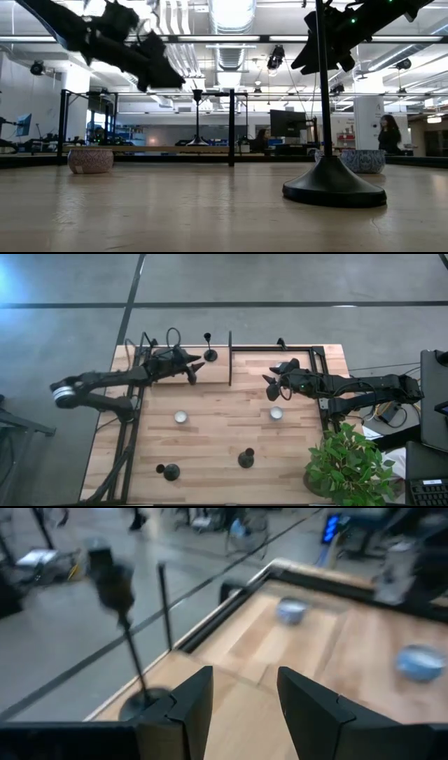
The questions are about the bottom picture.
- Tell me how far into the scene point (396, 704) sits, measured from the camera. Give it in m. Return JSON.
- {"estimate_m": 0.319}
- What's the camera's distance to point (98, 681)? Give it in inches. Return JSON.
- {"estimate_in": 51.8}
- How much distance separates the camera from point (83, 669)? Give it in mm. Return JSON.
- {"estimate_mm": 1375}
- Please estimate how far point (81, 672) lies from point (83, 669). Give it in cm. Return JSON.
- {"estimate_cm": 2.5}
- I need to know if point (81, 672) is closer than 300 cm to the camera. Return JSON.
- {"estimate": true}
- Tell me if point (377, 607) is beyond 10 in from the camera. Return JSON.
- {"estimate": true}
